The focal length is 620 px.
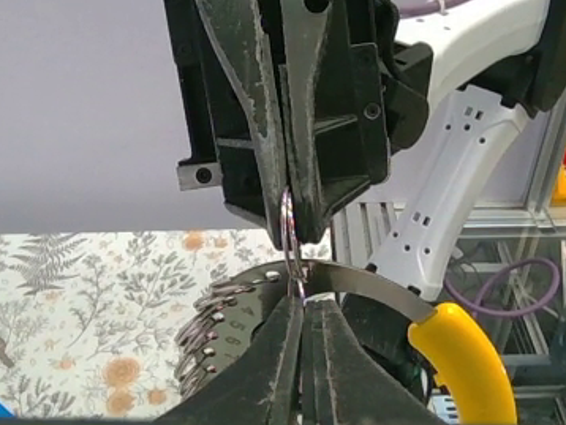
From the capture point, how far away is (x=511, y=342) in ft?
2.294

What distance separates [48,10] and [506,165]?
62.8cm

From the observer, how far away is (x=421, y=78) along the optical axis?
1.188ft

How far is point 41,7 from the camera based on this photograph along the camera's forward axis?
0.742 m

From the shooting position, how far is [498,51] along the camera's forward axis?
456 mm

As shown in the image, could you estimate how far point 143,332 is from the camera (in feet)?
2.384

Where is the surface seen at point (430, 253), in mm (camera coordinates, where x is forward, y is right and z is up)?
(548, 133, -37)

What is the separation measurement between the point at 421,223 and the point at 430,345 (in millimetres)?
401

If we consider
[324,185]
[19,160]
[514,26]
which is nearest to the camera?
[324,185]

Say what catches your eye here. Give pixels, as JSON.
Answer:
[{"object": "chain", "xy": [214, 334]}, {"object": "thin ring", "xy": [288, 223]}]

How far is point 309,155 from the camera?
156 millimetres

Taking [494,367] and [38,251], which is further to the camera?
[38,251]

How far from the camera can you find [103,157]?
34.04 inches

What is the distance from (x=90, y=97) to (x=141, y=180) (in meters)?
0.138

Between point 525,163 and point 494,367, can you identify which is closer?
point 494,367

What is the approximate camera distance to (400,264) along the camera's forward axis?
56.0 centimetres

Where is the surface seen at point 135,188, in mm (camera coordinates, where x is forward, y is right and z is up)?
(895, -211, 33)

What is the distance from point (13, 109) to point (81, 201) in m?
0.158
